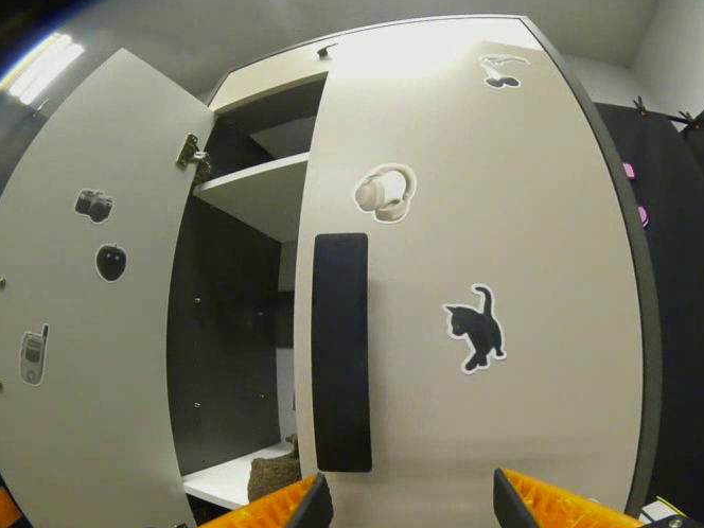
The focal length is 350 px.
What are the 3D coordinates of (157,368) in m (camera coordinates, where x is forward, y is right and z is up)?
(0.401, -0.279, -0.149)

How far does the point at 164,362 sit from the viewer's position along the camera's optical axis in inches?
16.42

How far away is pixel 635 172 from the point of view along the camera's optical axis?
74.8 centimetres

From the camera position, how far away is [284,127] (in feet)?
2.012

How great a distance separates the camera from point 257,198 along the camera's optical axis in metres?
0.566

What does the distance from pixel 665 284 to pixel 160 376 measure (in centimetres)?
111.4

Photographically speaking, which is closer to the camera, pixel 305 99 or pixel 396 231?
pixel 396 231

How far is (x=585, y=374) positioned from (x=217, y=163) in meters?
0.630

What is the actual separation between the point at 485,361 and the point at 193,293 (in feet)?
1.543

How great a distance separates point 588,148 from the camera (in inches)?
9.17

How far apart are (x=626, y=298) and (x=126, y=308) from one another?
1.708 feet

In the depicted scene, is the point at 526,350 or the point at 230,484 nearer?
the point at 526,350

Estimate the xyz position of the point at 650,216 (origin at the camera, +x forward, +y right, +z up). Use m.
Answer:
(0.686, 0.825, 0.200)

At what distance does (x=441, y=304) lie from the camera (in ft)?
0.621

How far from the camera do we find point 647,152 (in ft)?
2.476

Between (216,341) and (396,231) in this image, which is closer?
(396,231)

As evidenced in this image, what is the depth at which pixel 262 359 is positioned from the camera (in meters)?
0.659

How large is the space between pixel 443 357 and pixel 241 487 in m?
0.419

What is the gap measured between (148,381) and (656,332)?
1.828ft

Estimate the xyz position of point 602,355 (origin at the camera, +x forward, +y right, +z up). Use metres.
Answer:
(0.166, 0.159, -0.062)

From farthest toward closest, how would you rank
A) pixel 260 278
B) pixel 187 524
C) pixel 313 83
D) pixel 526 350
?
1. pixel 260 278
2. pixel 313 83
3. pixel 187 524
4. pixel 526 350

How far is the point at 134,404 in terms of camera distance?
13.38 inches

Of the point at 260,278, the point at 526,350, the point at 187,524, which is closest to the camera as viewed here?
the point at 526,350
